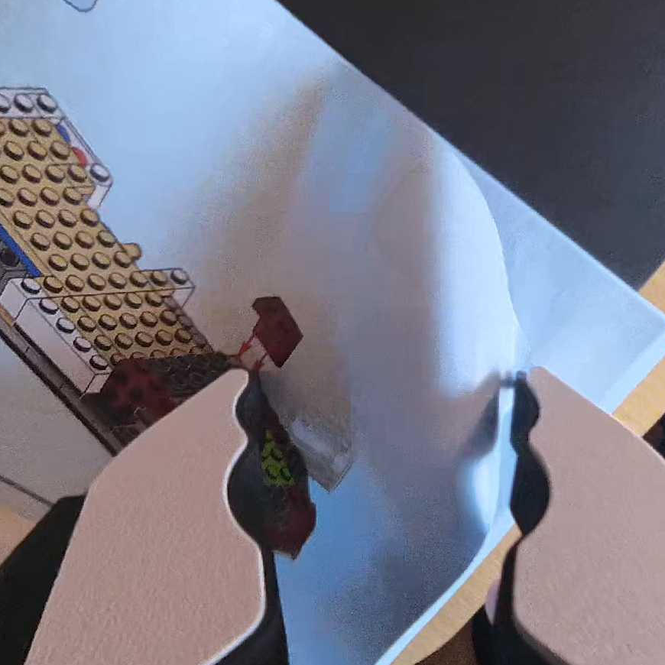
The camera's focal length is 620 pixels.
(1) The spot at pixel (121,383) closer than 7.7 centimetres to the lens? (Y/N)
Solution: N
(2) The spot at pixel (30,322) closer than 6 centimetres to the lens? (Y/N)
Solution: N
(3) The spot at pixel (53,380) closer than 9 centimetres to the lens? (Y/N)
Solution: N
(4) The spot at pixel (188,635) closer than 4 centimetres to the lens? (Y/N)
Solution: N
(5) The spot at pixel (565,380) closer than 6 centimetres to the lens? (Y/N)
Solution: N
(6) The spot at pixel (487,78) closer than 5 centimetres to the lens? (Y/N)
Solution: N
